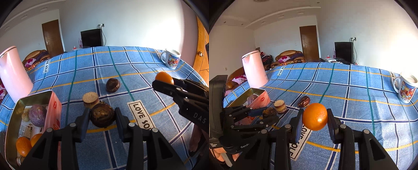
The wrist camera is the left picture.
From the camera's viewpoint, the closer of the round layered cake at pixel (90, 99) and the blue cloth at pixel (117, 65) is the round layered cake.
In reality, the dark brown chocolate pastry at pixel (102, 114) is 1.4in wide.
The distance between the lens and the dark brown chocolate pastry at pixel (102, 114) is 4.0in.
